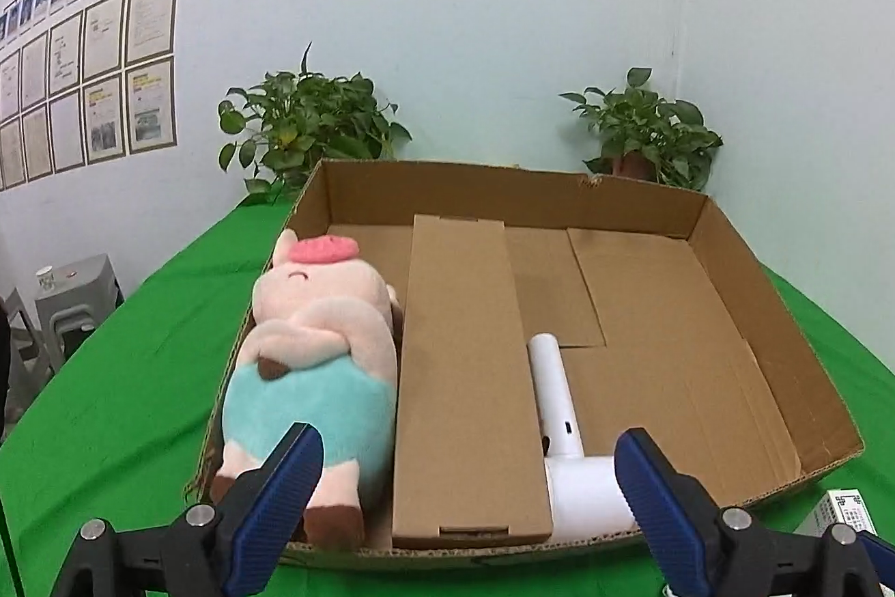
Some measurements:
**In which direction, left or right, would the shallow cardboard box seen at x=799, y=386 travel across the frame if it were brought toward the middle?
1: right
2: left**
2

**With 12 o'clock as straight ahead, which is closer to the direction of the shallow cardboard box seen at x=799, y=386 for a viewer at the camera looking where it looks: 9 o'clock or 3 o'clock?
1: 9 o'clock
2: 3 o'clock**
2

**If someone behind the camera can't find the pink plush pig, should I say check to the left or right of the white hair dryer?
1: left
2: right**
1

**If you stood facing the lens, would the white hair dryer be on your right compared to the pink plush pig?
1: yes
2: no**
2

